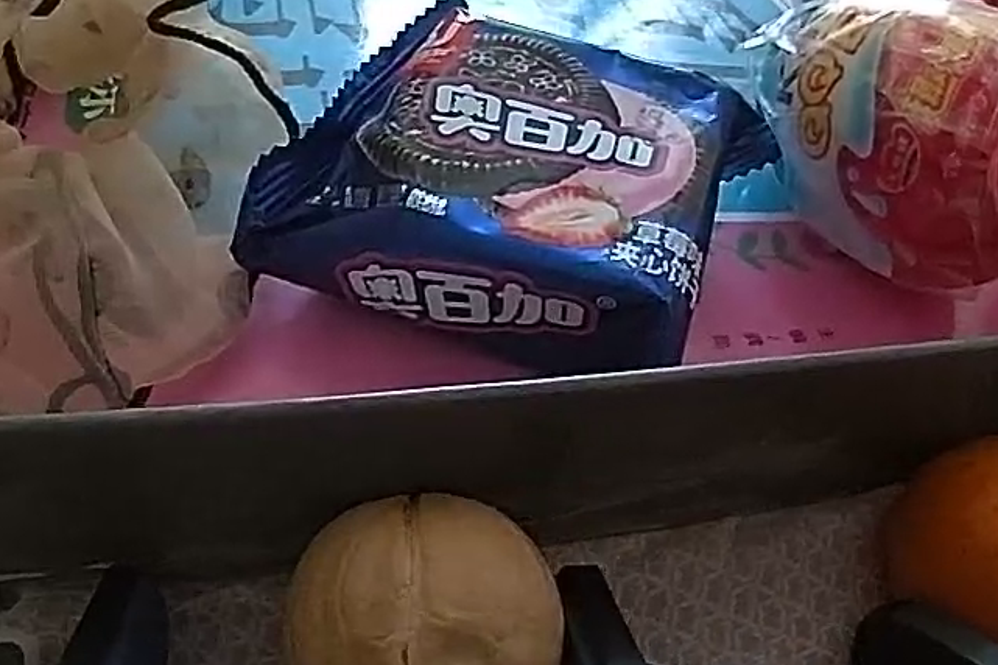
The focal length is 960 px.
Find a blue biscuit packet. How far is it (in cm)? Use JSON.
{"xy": [502, 186], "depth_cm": 13.3}
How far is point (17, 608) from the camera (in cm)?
11.5
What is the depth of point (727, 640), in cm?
12.0
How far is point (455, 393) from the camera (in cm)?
10.0
